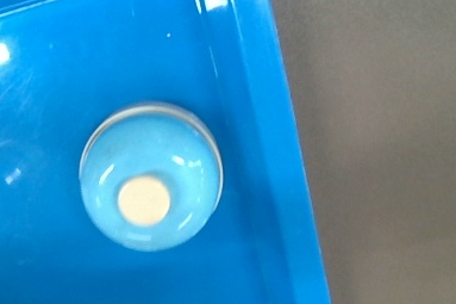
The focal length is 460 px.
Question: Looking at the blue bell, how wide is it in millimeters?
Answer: 58

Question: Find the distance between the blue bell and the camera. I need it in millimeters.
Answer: 174

